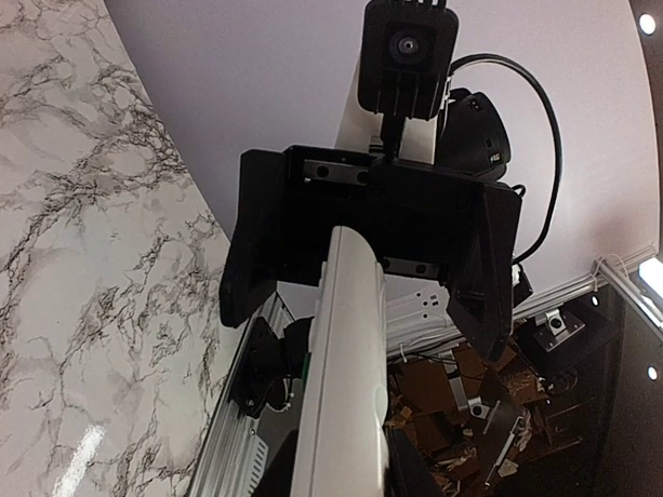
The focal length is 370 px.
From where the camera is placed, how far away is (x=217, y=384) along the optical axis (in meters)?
0.487

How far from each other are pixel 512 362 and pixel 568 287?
2247 mm

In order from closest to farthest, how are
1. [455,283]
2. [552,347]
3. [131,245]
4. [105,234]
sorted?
[455,283], [105,234], [131,245], [552,347]

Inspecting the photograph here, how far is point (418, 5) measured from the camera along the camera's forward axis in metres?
0.115

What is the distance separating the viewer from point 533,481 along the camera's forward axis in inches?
121.90

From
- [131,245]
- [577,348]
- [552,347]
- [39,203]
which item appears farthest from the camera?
[552,347]

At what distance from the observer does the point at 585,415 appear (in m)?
3.052

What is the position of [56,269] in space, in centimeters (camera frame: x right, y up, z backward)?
(-28.3, -2.0, -30.3)

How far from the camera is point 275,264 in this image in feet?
0.567

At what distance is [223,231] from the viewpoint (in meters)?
0.701

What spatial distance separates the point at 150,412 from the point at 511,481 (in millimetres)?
4281

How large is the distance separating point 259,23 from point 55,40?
33.4cm

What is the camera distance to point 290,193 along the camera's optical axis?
0.602 feet

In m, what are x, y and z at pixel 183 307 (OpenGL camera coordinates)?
(-0.210, -0.082, -0.484)

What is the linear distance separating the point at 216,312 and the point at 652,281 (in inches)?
32.40

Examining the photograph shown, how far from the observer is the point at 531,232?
67.8 cm

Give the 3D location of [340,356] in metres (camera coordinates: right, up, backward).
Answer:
(0.002, -0.026, -0.085)

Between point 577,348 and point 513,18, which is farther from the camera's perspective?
point 577,348

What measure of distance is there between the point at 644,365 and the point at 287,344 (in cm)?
355.8

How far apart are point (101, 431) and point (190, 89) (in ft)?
1.848

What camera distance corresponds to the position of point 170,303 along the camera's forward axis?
1.516ft

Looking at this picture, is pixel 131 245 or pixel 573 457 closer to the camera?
pixel 131 245

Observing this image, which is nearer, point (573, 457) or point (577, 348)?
point (577, 348)
